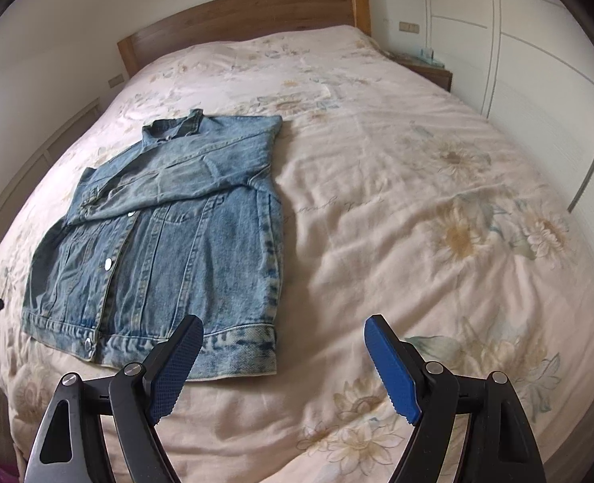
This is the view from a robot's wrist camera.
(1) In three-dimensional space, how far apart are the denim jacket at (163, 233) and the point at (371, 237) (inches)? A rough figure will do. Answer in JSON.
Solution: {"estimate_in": 10}
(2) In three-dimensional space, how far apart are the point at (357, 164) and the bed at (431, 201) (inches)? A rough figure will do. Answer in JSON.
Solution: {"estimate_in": 5}
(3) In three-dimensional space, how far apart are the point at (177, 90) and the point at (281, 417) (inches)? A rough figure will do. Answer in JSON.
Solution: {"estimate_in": 45}
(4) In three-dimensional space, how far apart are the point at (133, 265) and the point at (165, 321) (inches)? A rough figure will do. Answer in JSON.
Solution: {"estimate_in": 4}
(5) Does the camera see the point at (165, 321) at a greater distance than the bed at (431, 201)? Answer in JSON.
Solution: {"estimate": false}
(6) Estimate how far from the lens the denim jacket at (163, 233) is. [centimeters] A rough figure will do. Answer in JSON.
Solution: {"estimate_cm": 29}
